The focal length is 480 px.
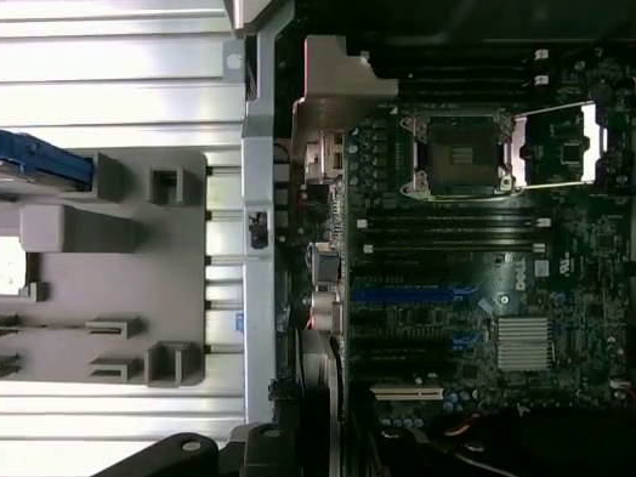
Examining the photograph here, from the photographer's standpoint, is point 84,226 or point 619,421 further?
point 619,421

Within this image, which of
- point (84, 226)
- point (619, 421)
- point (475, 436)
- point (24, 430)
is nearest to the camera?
point (84, 226)

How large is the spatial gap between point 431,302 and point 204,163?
0.230 m

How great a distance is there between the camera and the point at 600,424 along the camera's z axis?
15.06 inches

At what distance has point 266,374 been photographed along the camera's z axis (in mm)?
253

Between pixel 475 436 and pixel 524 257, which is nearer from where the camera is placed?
pixel 475 436

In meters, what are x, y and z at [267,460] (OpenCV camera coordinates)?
(-0.010, 0.045, 0.094)

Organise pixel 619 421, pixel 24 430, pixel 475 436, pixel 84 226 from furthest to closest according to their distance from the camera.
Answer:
pixel 24 430
pixel 619 421
pixel 475 436
pixel 84 226

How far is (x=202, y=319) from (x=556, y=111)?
350 millimetres

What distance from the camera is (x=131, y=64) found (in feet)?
1.393

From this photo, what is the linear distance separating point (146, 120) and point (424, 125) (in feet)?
0.795

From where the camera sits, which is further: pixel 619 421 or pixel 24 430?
pixel 24 430

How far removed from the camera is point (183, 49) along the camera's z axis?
0.425 metres

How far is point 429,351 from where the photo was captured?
40.4cm

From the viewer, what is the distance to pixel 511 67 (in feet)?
1.337

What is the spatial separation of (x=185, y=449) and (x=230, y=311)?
330mm

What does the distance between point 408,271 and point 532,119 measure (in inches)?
6.45

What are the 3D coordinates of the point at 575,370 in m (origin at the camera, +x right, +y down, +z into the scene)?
(0.218, 0.112, 0.407)

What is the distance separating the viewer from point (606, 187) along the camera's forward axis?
411 millimetres

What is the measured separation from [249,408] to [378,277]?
18.5cm

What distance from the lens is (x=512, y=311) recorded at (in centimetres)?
40.7

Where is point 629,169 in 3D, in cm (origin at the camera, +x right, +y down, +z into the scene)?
(26.0, -5.8, 41.1)

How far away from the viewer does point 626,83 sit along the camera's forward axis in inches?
16.19
